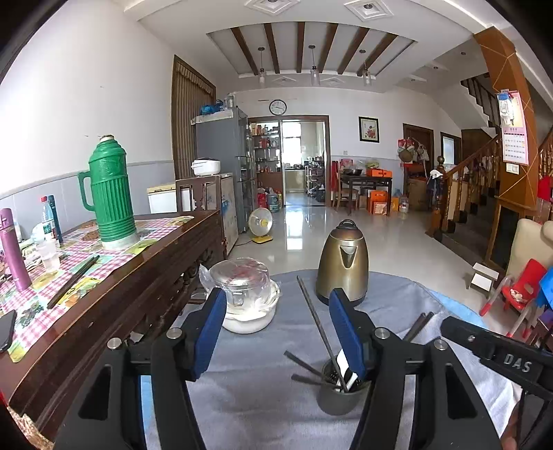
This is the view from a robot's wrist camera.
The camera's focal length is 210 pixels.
- I want to know how far the point at <250, 147> is from the camera.
[A] 17.0ft
[B] 8.7ft
[C] 12.2ft
- [C]
- The point at <147, 118> is it farther from camera than the point at <183, 255>?
[A] Yes
[B] No
- [A]
- Now find how far the point at <283, 254> is from the point at <291, 153>.
[A] 4.7ft
[B] 10.1ft
[C] 47.8ft
[D] 22.0ft
- [B]
- Depth to the point at <291, 153>, please.
[A] 7.4ft
[B] 15.0ft
- [B]
- Could you tell me how far apart the point at <250, 147> and the point at <147, 118> really are?
[A] 12.0ft
[B] 7.7ft
- [B]
- Depth order question: does the point at <283, 254> come after the point at <248, 305> going away from the camera?
[A] No
[B] Yes
- [B]
- From the camera, how far is the point at <348, 340>?
- 0.3ft
